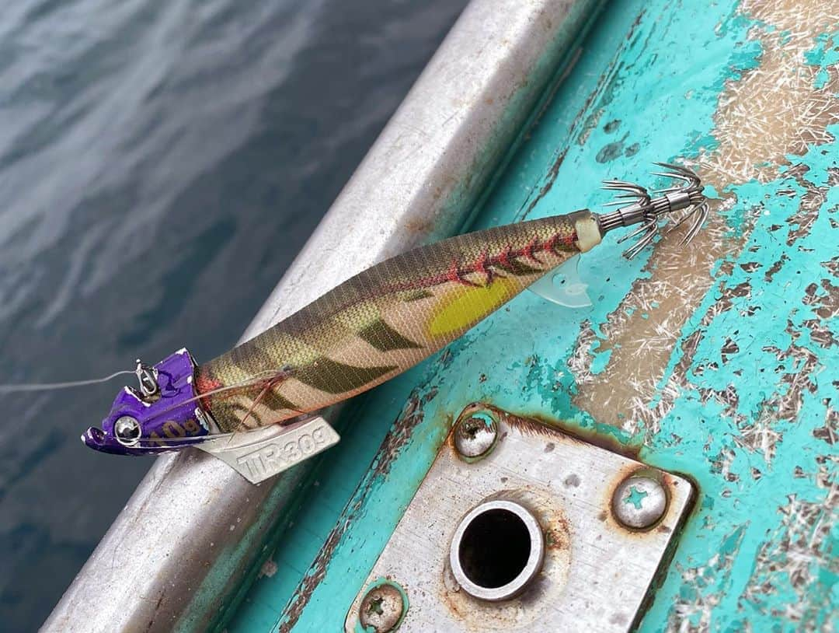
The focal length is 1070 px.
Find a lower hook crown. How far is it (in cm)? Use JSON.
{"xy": [656, 208], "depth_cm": 23.9}
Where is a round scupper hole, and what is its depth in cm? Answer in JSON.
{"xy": [496, 550], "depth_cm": 22.9}
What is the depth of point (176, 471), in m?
0.254
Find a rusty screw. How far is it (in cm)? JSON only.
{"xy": [639, 502], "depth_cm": 21.2}
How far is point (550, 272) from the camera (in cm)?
24.3
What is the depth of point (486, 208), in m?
0.296
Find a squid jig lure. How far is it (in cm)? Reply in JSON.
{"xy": [363, 335], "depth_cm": 23.8}
